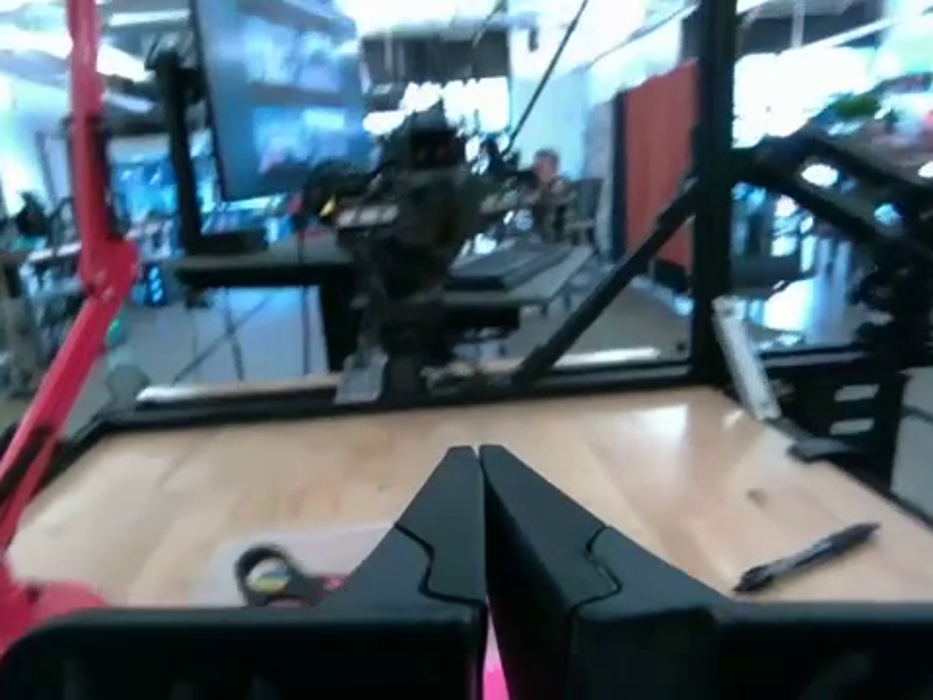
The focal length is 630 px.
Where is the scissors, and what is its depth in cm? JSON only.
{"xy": [273, 580], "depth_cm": 40.2}
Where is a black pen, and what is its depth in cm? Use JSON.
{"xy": [850, 537], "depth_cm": 41.7}
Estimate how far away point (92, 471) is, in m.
0.652
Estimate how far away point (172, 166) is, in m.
1.228
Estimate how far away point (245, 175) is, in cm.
120.9
